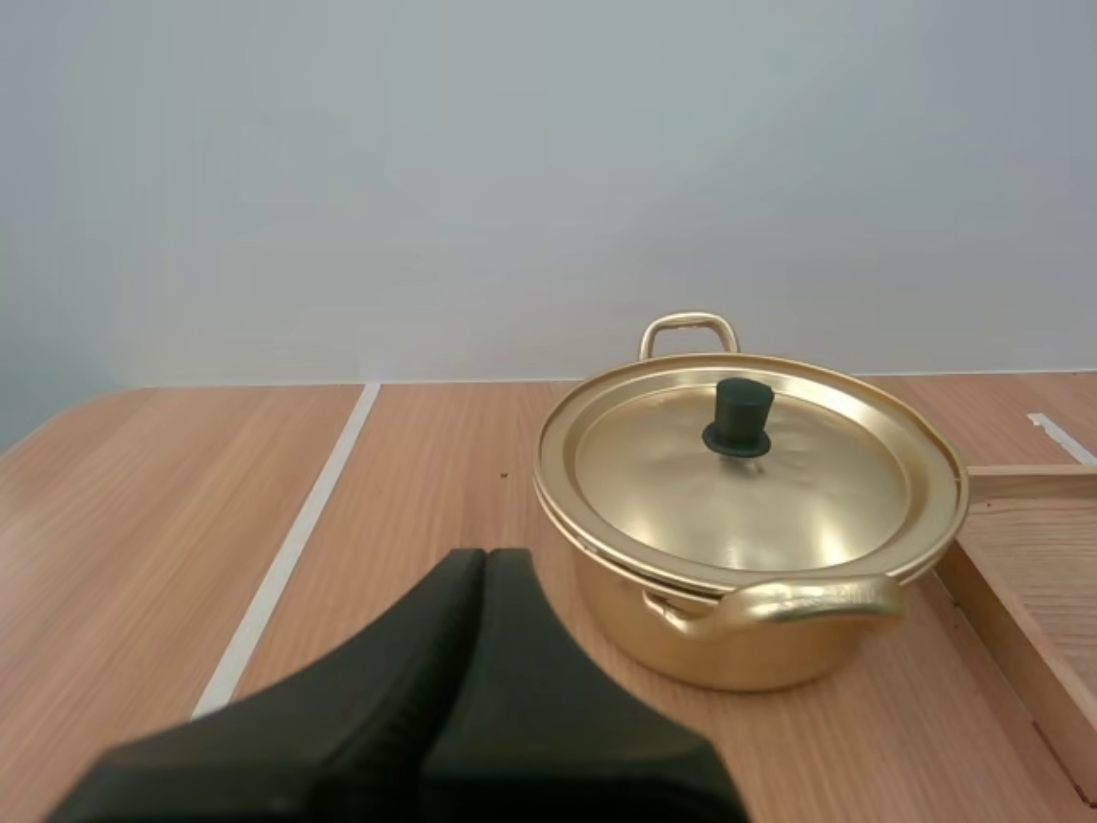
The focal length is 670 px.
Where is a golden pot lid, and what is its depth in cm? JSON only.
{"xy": [707, 489], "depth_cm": 25.1}
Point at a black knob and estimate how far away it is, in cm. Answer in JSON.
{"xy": [744, 402], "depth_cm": 25.7}
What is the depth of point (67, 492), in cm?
38.3
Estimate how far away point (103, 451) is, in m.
0.42
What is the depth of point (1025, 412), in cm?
43.6
